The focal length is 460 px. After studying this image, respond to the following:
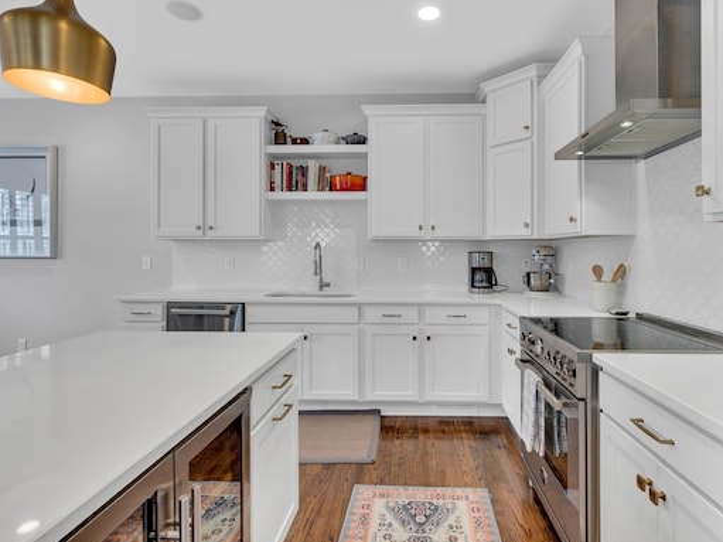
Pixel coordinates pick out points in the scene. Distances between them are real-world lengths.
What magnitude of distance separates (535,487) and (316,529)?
1057mm

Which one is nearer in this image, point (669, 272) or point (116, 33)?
point (669, 272)

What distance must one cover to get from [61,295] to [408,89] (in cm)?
366

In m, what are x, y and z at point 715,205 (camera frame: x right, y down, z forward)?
(1.06, -0.20, 1.30)

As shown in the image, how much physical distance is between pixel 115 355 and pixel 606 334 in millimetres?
1832

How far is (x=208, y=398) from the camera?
108 cm

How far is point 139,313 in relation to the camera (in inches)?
141

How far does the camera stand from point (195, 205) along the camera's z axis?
3.84 m

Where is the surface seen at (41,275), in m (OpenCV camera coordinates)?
(-2.93, 0.04, 4.46)

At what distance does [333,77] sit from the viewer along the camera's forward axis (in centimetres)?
370

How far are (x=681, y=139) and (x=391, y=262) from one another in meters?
2.42

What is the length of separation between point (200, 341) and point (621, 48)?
7.07 feet

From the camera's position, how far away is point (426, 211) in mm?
3609

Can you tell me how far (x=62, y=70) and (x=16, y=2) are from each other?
214 cm

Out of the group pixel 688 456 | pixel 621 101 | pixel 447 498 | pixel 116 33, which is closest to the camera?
pixel 688 456

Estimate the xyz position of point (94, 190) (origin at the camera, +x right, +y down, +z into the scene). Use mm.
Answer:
(-2422, -739, 4369)

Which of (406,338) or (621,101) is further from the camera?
(406,338)

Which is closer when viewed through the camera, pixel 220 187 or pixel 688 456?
pixel 688 456

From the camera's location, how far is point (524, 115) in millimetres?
3168

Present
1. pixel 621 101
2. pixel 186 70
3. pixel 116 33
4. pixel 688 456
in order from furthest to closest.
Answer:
pixel 186 70, pixel 116 33, pixel 621 101, pixel 688 456

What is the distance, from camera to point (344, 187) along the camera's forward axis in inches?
151

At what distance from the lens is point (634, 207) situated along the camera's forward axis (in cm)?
250

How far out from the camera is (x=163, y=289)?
4.27m
